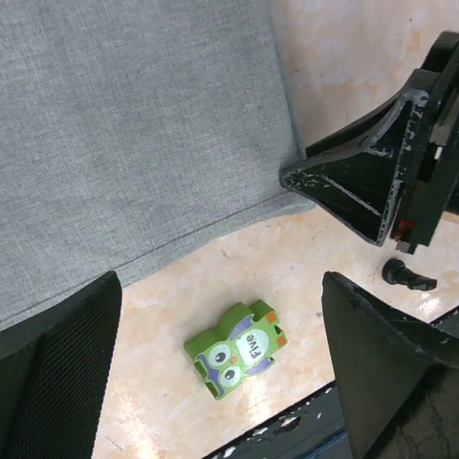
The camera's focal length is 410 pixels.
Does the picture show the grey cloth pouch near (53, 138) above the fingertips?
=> yes
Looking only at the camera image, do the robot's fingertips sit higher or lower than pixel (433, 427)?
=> higher
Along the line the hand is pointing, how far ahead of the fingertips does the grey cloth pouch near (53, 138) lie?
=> 10.1 cm
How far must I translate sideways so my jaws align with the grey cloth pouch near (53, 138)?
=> left: 9.2 cm
